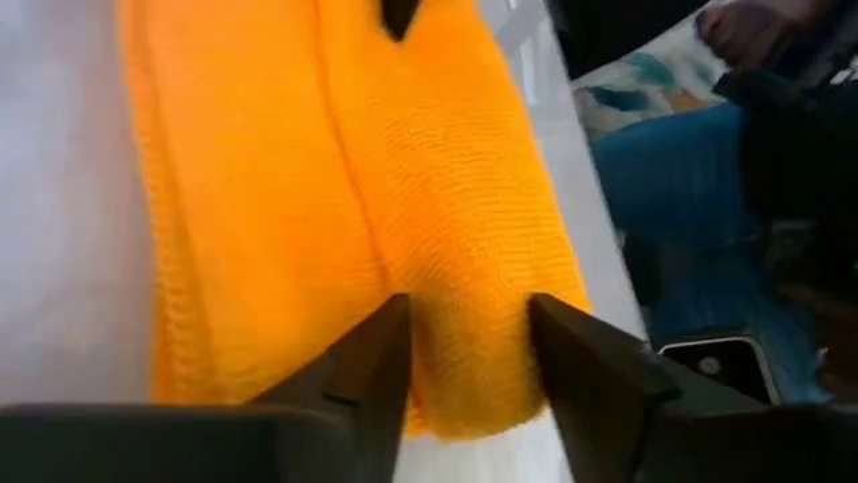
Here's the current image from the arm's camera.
**How much should the hand move in the plane perpendicular to the gripper's axis to point right at the towel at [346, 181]?
A. right: 33 millimetres, up: 32 millimetres B. right: 33 millimetres, down: 32 millimetres C. left: 33 millimetres, down: 32 millimetres D. left: 33 millimetres, up: 32 millimetres**
D

**Give the depth of the towel relative to the camera.
A. 456 millimetres B. 183 millimetres C. 115 millimetres D. 289 millimetres**
C

